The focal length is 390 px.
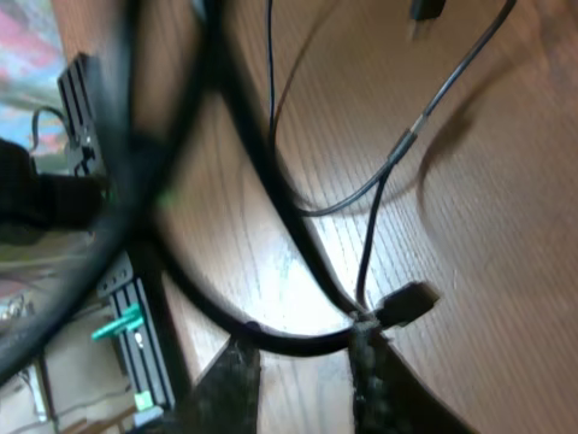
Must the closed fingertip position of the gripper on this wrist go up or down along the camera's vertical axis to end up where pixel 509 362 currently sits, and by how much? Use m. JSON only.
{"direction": "down", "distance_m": 0.056}

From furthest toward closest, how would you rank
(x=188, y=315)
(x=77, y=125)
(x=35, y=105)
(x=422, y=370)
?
1. (x=35, y=105)
2. (x=77, y=125)
3. (x=188, y=315)
4. (x=422, y=370)

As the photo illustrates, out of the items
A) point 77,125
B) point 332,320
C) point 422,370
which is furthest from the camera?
point 77,125

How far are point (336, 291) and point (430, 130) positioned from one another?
0.138 meters

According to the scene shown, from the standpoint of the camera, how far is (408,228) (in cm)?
27.6

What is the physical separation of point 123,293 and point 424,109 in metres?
0.350

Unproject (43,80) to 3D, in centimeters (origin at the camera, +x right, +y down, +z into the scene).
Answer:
(-61.9, -34.6, 98.8)

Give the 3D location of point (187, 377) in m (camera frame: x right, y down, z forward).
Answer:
(-0.102, 0.162, 0.395)

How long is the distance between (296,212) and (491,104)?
0.164 metres

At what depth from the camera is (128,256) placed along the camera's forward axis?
415 mm

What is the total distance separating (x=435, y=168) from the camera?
10.53 inches

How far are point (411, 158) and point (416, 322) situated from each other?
0.379 feet

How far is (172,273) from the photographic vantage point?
1.357ft

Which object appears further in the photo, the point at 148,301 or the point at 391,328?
the point at 148,301

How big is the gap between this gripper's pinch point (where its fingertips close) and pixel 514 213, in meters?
0.204

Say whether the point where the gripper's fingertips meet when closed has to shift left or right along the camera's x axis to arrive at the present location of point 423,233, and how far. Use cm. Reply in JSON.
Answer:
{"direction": "right", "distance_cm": 9.3}

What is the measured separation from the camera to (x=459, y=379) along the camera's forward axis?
255 millimetres

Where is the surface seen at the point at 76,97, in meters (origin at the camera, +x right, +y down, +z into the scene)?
(-0.267, -0.151, 0.492)

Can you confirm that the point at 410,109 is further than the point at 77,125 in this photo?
No

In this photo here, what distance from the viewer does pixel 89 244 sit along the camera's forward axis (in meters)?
0.430

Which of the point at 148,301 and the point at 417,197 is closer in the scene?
the point at 417,197

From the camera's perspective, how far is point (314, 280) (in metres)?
0.317

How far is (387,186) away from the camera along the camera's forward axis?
28.6cm

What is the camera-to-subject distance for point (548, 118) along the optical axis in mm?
231

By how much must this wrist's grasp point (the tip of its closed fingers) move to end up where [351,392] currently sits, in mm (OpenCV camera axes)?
(46, 99, 202)

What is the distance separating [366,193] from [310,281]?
0.086 meters
